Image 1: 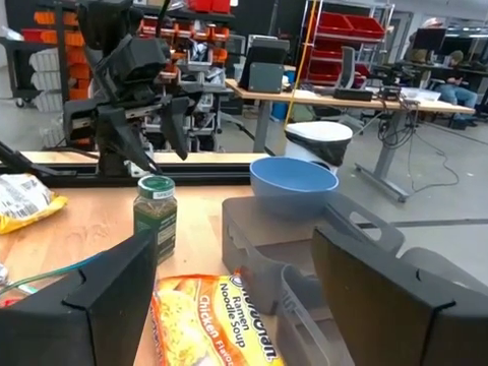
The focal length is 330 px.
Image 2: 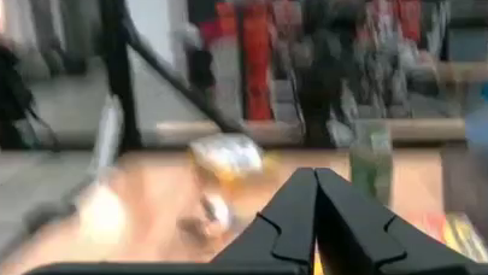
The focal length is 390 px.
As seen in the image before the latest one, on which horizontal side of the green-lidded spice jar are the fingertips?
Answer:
right
